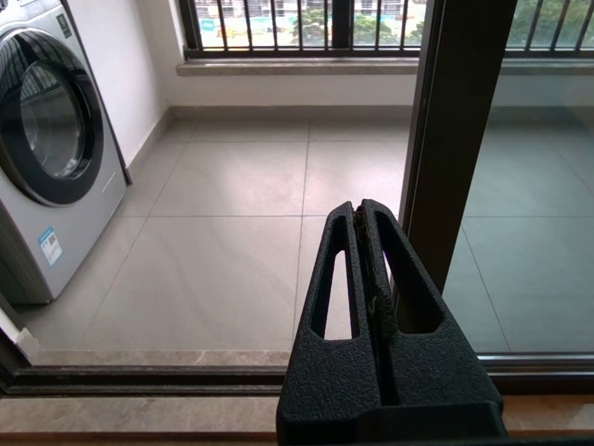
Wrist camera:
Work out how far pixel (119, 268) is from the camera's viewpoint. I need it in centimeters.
150.1 cm

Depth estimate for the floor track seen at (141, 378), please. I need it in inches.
40.1 in

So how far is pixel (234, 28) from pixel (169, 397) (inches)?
79.1 in

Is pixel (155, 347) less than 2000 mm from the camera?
yes

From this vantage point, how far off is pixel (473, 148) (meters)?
0.535 m

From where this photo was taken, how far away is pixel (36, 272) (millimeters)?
1174 mm

